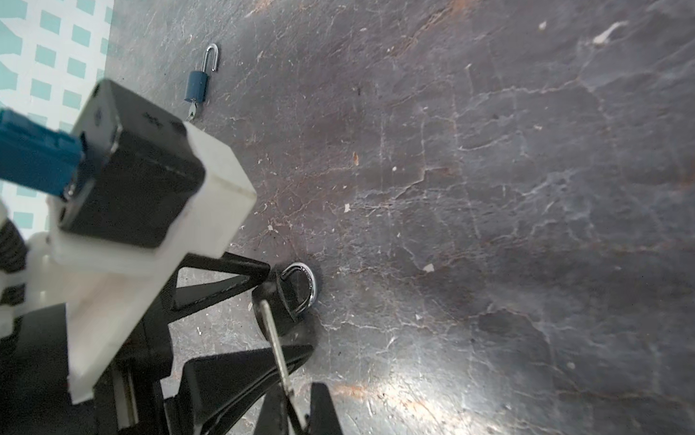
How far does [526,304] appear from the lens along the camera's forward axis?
125 mm

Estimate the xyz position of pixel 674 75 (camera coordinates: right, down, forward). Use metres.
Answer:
(0.094, -0.039, 0.111)

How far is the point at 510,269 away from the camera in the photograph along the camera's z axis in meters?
0.129

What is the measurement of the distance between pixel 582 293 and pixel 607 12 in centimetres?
8.7

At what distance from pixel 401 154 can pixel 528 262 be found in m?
0.068

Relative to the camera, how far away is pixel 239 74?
0.841 feet

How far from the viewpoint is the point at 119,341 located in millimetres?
96

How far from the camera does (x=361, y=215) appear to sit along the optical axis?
170 millimetres

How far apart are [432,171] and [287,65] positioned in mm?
132

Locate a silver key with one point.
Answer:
(277,343)

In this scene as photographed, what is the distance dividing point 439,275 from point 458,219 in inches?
0.92

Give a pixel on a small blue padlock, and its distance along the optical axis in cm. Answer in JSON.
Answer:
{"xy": [198, 84], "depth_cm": 28.4}

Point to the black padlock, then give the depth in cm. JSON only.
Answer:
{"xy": [288, 293], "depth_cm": 18.5}

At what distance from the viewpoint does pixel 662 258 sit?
0.107m

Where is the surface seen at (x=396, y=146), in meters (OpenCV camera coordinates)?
(0.022, -0.033, 0.163)

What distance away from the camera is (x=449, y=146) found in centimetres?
14.8

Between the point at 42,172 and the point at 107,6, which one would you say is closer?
the point at 42,172

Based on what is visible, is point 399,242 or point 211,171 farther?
point 399,242

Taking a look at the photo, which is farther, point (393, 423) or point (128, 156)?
point (393, 423)

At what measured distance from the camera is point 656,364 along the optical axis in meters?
0.105
